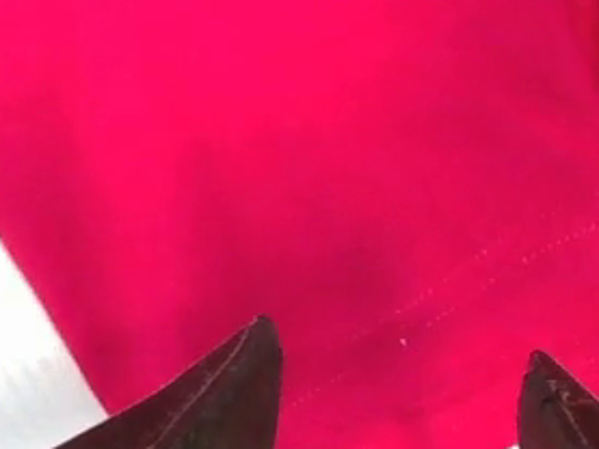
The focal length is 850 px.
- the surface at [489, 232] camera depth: 188 mm.
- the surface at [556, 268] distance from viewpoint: 191 mm.
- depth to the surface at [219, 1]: 173 mm.
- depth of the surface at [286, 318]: 195 mm.
